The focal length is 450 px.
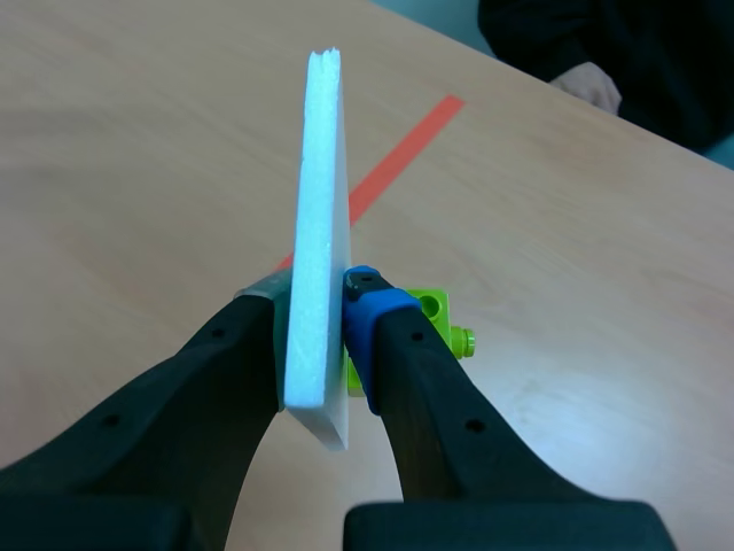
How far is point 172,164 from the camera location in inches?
13.69

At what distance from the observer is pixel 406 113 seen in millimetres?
416

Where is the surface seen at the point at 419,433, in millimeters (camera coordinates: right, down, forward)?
(7, 26, 73)

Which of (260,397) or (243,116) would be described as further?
(243,116)

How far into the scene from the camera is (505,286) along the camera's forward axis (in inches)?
12.74

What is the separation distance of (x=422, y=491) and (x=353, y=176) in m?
0.314

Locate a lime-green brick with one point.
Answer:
(435, 313)

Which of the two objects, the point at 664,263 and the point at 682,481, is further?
the point at 664,263

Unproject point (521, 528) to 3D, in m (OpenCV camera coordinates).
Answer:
(0.014, 0.025, 0.043)

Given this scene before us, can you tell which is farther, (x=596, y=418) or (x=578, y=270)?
(x=578, y=270)

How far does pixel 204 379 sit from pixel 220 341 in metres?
0.011

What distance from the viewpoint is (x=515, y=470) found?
0.058 metres

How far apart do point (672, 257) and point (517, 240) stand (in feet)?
0.429

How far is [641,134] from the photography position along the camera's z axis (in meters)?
0.444

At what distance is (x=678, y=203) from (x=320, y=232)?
16.37 inches

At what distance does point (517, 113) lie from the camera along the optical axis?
0.437 meters

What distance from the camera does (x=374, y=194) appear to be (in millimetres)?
356

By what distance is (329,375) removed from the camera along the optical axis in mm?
90
